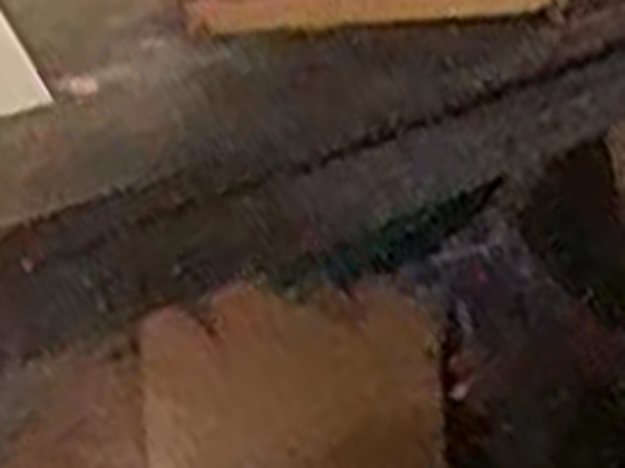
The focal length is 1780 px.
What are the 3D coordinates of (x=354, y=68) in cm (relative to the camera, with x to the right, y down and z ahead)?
(2.3, -9.2, 98.6)

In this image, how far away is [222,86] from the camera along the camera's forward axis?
0.970 meters

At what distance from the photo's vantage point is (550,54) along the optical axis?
101.4cm

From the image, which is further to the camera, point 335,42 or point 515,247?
point 515,247

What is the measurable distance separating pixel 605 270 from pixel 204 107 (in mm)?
991

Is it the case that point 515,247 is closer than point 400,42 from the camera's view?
No

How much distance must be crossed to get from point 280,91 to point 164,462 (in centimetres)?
115.8

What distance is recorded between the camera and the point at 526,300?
1.878 metres

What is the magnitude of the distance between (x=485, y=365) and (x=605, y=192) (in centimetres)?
22.3

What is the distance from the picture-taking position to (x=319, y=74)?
3.221 feet

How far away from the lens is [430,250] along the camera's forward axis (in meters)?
1.849

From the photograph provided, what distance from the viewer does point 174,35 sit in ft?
3.273

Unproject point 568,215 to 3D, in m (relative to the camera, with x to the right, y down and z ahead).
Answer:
(0.269, -0.019, 1.859)

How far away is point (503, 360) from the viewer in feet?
6.210

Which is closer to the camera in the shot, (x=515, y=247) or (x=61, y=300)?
(x=61, y=300)

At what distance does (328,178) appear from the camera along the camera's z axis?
0.948 meters

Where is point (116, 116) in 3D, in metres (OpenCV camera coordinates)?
(-0.104, -0.063, 0.958)

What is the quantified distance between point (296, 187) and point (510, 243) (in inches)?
36.61

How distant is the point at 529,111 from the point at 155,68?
0.718 feet

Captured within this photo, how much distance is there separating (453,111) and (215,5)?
14.9 centimetres

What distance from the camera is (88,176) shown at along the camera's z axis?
963mm
